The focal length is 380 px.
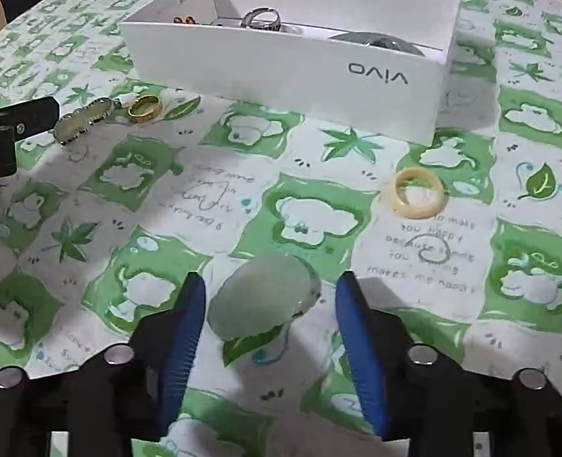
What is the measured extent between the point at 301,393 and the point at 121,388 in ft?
0.203

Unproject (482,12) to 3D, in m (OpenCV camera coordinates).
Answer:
(0.161, -0.164, 0.231)

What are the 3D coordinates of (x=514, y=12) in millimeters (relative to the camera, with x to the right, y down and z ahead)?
(196, -171, 230)

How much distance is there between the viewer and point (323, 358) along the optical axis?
0.384 ft

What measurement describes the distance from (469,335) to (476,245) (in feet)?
0.119

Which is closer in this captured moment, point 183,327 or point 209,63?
point 183,327

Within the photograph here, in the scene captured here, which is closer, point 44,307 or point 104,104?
point 44,307

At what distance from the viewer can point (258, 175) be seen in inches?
6.51

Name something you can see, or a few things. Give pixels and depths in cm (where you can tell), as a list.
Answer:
- flat stone (265, 293): 13.3 cm
- ring (415, 192)
- box (297, 76): 16.6 cm

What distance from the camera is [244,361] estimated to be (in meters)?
0.119

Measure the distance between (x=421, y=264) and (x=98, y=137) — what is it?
183mm

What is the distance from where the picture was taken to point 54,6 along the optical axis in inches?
15.61

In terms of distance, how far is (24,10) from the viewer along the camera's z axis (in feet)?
2.706

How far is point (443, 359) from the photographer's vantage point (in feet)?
0.238

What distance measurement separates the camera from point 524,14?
0.227 m

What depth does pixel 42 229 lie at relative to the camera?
0.162m

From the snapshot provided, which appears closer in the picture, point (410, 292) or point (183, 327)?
point (183, 327)

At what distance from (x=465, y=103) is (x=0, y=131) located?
0.219 m
